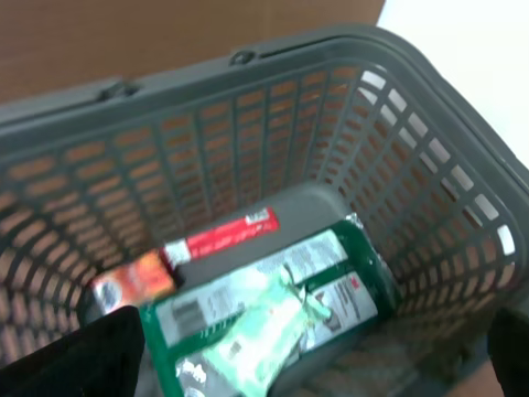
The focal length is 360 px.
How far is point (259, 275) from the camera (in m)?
0.459
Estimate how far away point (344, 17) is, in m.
0.542
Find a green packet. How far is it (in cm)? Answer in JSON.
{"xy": [336, 266], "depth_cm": 47.9}
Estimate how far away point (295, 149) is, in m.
0.450
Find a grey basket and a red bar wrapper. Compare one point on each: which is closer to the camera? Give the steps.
Grey basket: pixel (317, 126), depth ≈ 43.3 cm
Red bar wrapper: pixel (258, 224), depth ≈ 49.7 cm
Comparison: 43.3 < 49.7
Closer to the camera: grey basket
